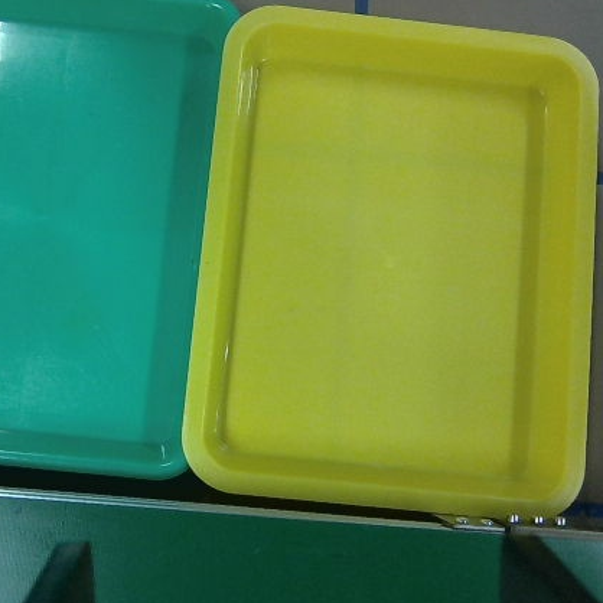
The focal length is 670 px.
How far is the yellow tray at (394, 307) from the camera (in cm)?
45.6
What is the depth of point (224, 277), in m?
0.45
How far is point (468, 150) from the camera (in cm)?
48.4
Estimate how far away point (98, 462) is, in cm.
42.9
